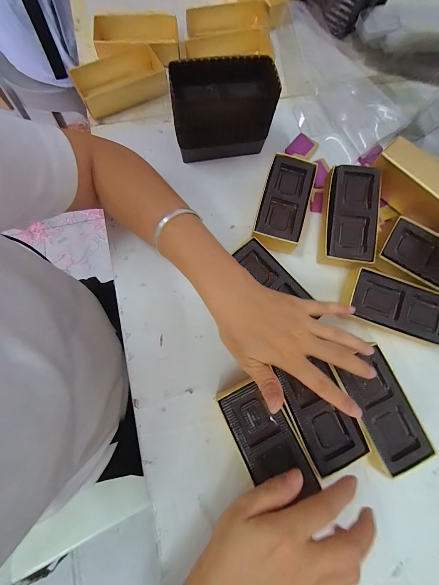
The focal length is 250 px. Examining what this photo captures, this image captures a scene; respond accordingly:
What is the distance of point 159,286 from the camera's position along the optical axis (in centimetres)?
30.2

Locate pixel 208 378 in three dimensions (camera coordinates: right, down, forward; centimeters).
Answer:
(-1.2, 9.4, 27.7)

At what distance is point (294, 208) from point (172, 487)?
0.329m

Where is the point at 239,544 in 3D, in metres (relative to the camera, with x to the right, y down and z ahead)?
(0.015, 0.189, 0.191)

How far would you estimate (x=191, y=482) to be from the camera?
0.253 m

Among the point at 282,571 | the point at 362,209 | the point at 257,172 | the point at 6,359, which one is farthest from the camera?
the point at 257,172

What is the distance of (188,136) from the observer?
0.994ft

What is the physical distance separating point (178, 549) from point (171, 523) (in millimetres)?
22

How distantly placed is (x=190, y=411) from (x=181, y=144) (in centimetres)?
31.1

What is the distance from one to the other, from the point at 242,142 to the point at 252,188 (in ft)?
0.182

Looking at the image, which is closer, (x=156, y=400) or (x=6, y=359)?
(x=6, y=359)

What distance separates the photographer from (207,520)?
244mm

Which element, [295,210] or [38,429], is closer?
[38,429]

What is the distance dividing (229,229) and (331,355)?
0.621 ft

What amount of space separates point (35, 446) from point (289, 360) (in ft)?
0.761

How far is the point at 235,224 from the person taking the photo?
0.325 meters

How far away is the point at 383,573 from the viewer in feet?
0.796

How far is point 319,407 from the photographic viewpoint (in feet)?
0.814

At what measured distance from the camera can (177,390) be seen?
0.275 m

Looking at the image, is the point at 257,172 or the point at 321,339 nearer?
the point at 321,339

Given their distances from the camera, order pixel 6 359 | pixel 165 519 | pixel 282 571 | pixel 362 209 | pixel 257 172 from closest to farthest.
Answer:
1. pixel 282 571
2. pixel 6 359
3. pixel 165 519
4. pixel 362 209
5. pixel 257 172

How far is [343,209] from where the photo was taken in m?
0.297

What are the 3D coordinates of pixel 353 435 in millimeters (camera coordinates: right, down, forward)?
(129, 136, 243)
